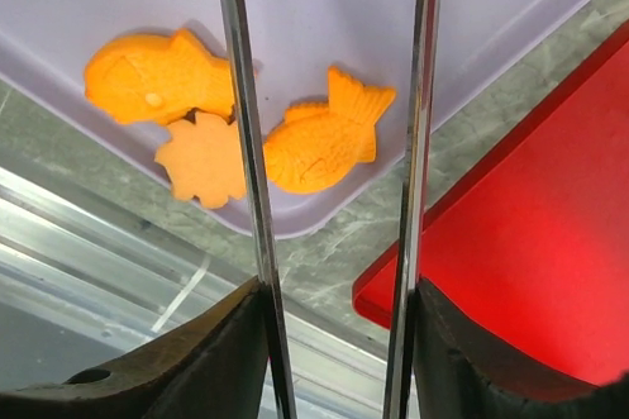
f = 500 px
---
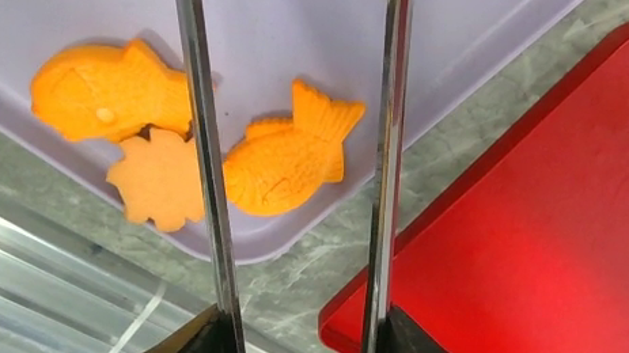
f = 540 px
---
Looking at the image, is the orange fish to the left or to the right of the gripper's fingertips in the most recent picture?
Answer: left
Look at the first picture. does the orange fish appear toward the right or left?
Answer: left
